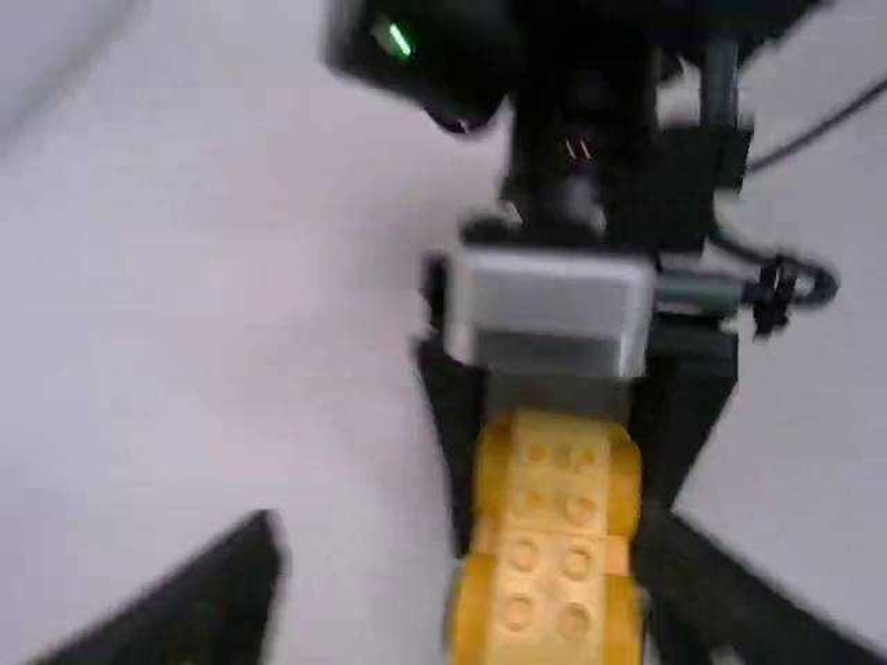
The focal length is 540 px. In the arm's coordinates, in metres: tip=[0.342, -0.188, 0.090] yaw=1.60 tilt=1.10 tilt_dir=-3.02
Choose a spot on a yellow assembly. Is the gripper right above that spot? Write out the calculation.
Yellow assembly: at (546, 595)
Going straight down, the gripper lands at: (506, 615)
Offset right in the image ≈ 0.012 m
Offset up in the image ≈ 0.006 m
Image right, in the arm's axes = (cos(yaw), sin(yaw)) = (cos(1.60), sin(1.60)) = (-0.029, 1.000)
Image up, in the arm's axes = (-sin(yaw), cos(yaw)) = (-1.000, -0.029)
Move = offset right × image right + offset up × image up = 0.012 × (-0.029, 1.000) + 0.006 × (-1.000, -0.029) = (-0.006, 0.012) m
New position = tip + move = (0.342, -0.188) + (-0.006, 0.012) = (0.336, -0.176) m
Length of the move = √((-0.006)² + 0.012²) = 0.013 m
Lined up (within 0.02 m)? 0.013 < 0.02, so yes
